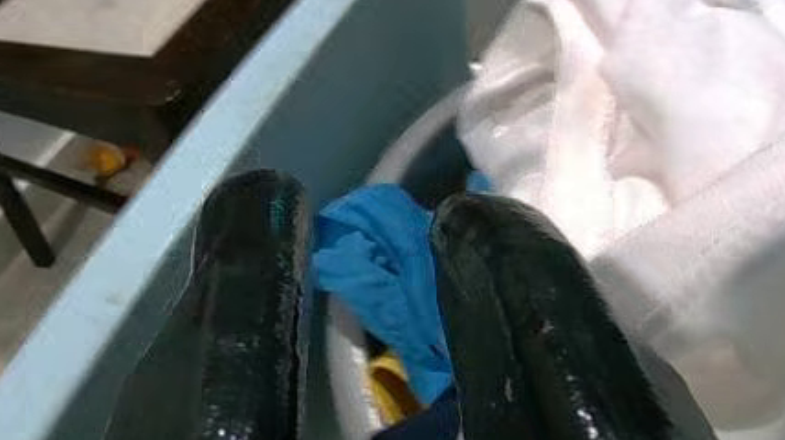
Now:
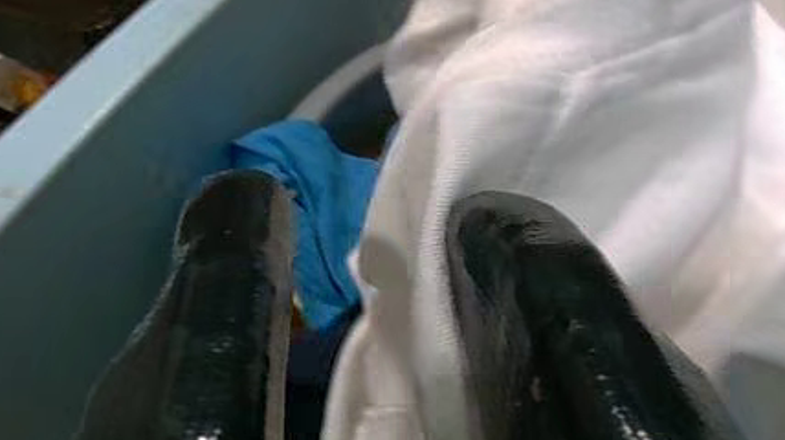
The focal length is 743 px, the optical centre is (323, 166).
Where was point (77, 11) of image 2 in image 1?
[147, 86]
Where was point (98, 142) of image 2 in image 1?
[191, 237]
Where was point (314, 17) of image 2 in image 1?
[380, 76]
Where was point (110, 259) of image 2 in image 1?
hidden
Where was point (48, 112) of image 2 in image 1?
[141, 214]
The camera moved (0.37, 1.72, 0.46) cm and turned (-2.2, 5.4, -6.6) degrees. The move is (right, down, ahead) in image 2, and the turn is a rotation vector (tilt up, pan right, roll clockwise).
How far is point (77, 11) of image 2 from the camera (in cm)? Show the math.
Same point in image 1: (147, 86)
Lens distortion: small
Corrected for the turn = (147, 86) rotated by (2.2, -5.4, 6.6) degrees = (83, 30)
Disparity in y = 30 − 11 = 19 px
Pixels from centre = 30 − 166 = -136 px
Depth = (focal length × move down − pixels from centre × move ahead) ÷ disparity = (743 × 1.72 − (-136) × 0.46) ÷ 19 = (1277.96 − (-62.56)) ÷ 19 = 1340.52 ÷ 19 = 70.6 cm
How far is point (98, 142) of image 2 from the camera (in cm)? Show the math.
Same point in image 1: (191, 237)
Lens distortion: small
Corrected for the turn = (191, 237) rotated by (2.2, -5.4, 6.6) degrees = (112, 190)
Disparity in y = 190 − 142 = 48 px
Pixels from centre = 190 − 166 = 24 px
Depth = (focal length × move down − pixels from centre × move ahead) ÷ disparity = (743 × 1.72 − 24 × 0.46) ÷ 48 = (1277.96 − 11.04) ÷ 48 = 1266.92 ÷ 48 = 26.4 cm
